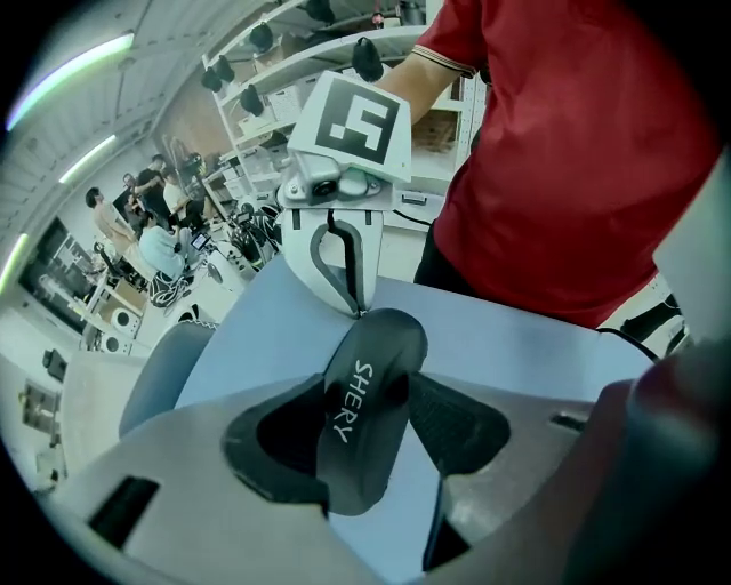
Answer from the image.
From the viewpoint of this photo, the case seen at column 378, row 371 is 0.098 m away.
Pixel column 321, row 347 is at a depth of 0.177 m.
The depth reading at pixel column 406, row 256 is 1.307 m.
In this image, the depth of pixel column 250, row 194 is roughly 1.556 m.
